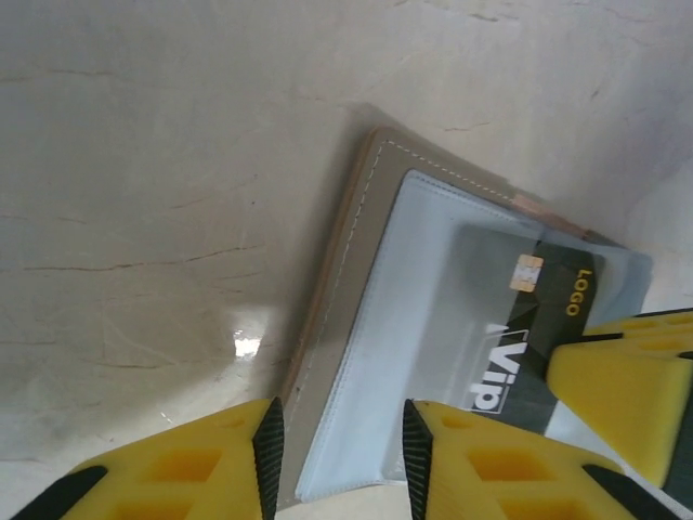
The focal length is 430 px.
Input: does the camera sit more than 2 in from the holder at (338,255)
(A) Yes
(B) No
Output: A
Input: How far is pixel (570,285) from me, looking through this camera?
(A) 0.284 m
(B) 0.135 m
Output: B
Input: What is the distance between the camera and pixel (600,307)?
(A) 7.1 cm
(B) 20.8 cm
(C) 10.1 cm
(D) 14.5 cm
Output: D
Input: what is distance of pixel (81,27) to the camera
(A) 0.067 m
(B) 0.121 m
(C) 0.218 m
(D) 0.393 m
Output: A
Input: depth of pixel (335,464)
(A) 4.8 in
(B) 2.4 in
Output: A
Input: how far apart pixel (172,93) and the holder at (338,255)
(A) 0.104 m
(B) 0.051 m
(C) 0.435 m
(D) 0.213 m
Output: B
